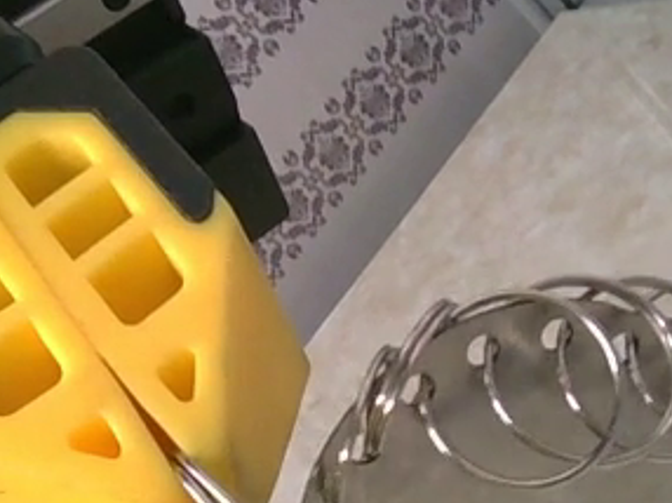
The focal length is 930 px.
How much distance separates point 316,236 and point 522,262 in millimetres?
244

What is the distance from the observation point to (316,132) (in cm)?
82.6

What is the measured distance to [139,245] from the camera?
11.8cm

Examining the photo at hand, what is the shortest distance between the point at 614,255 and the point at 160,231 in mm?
503

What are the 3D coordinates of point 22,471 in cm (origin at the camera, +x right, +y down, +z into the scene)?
(-3.6, 2.6, 10.4)

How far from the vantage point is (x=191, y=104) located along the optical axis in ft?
0.580

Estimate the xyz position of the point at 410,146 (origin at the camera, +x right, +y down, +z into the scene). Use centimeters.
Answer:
(6.6, -9.6, 86.7)

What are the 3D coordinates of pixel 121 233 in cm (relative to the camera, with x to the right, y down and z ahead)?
(-2.8, -0.2, 11.8)

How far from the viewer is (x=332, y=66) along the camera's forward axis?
82.2 centimetres

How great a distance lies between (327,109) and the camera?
0.828m

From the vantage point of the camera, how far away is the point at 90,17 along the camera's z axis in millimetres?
162

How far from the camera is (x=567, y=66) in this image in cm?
77.8

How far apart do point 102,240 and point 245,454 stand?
3.3cm

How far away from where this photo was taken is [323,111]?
0.826 metres

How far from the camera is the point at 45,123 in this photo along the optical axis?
0.420ft

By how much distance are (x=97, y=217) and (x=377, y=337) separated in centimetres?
60.2

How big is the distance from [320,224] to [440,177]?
11.4cm

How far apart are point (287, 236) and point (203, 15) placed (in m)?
0.205
